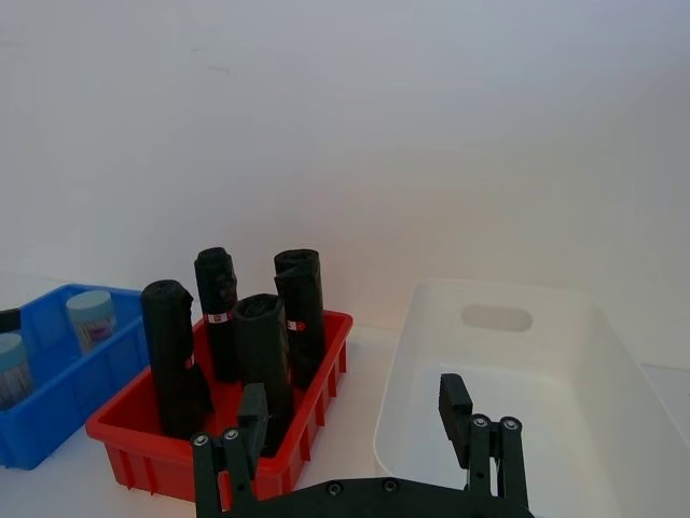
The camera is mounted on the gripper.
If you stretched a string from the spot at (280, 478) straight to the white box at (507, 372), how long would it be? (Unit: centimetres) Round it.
roughly 30 centimetres
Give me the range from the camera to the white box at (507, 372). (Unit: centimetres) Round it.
roughly 50 centimetres
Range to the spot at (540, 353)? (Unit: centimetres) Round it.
roughly 49 centimetres
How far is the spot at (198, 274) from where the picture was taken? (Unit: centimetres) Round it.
roughly 45 centimetres
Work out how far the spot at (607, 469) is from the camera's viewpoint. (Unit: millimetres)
roughly 363 millimetres
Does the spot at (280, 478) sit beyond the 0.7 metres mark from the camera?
nope
